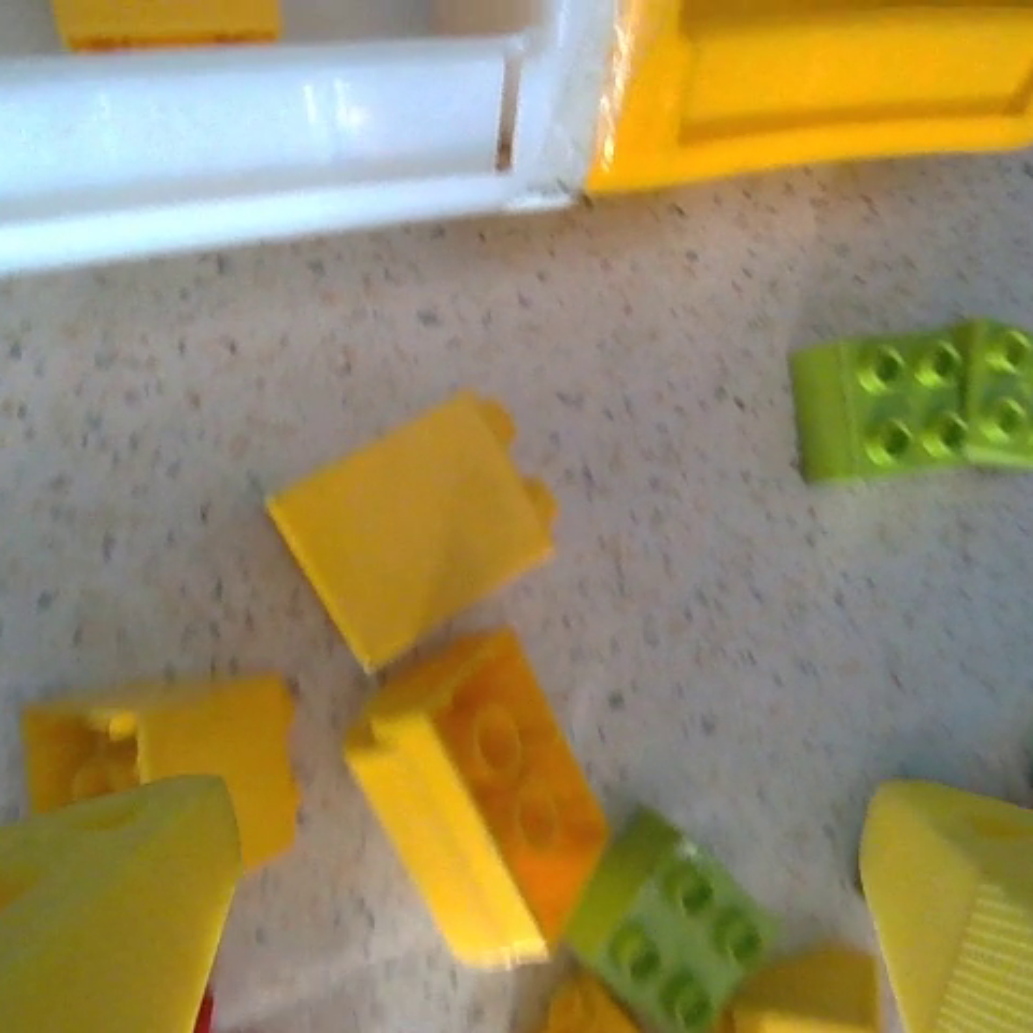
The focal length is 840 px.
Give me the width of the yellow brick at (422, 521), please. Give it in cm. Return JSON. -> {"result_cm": 3.8}
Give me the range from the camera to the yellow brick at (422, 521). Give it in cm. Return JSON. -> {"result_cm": 13.8}
